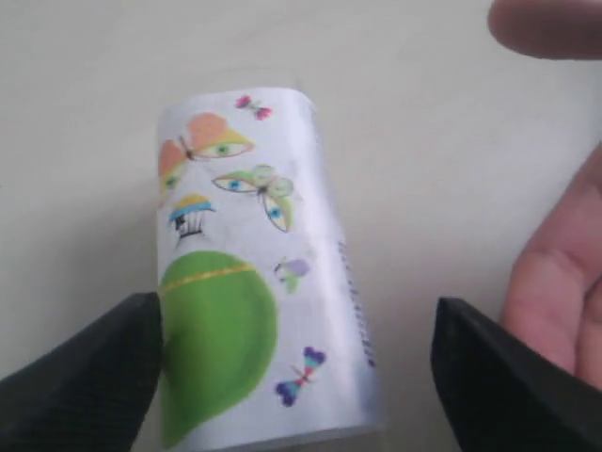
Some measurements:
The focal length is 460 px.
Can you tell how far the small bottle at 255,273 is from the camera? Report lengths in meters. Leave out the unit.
0.126
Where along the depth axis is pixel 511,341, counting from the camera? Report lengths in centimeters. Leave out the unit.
9.4
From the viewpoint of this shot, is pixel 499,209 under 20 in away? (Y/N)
Y.
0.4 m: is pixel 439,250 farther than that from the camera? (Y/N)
N.
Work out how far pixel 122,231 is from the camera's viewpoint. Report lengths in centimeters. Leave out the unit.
20.2
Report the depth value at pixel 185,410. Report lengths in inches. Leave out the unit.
4.4
